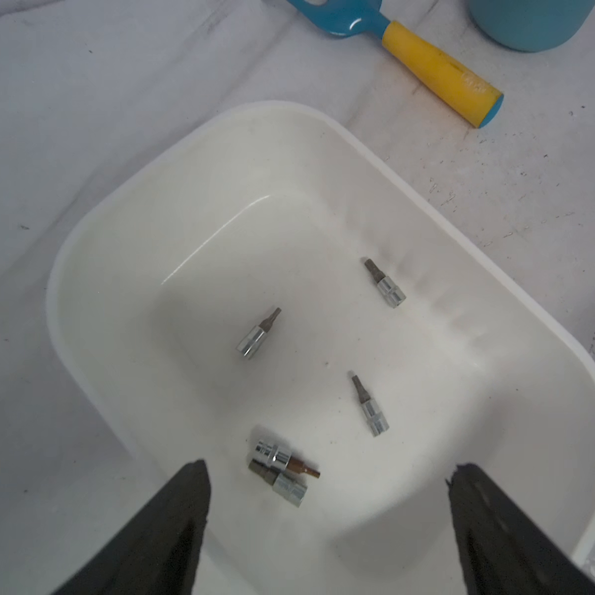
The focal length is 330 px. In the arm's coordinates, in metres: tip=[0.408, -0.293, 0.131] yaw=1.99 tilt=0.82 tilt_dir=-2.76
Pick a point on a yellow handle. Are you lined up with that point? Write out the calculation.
Yellow handle: pixel (466, 91)
Going straight down, the gripper lands at: (327, 452)
Offset right in the image ~ 0.101 m
Offset up in the image ~ 0.227 m
Image right, in the arm's axes = (cos(yaw), sin(yaw)) = (cos(1.99), sin(1.99)) = (-0.407, 0.913)
Image up, in the arm's axes = (-sin(yaw), cos(yaw)) = (-0.913, -0.407)
Move = offset right * image right + offset up * image up = 0.101 * (-0.407, 0.913) + 0.227 * (-0.913, -0.407) = (-0.248, 0.000) m
New position = tip + move = (0.408, -0.293) + (-0.248, 0.000) = (0.160, -0.293) m
Length of the move = sqrt((-0.248)**2 + 0.000**2) = 0.248 m
Lined up (within 0.02 m)? 0.248 >= 0.02, so no
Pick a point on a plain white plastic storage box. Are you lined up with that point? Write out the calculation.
Plain white plastic storage box: pixel (244, 226)
Going straight down, the gripper lands at: (327, 452)
Offset right in the image ~ -0.056 m
Offset up in the image ~ 0.131 m
Image right, in the arm's axes = (cos(yaw), sin(yaw)) = (cos(1.99), sin(1.99)) = (-0.407, 0.913)
Image up, in the arm's axes = (-sin(yaw), cos(yaw)) = (-0.913, -0.407)
Move = offset right * image right + offset up * image up = -0.056 * (-0.407, 0.913) + 0.131 * (-0.913, -0.407) = (-0.097, -0.104) m
New position = tip + move = (0.408, -0.293) + (-0.097, -0.104) = (0.311, -0.397) m
Length of the move = sqrt((-0.097)**2 + (-0.104)**2) = 0.142 m
Lined up (within 0.02 m)? 0.142 >= 0.02, so no
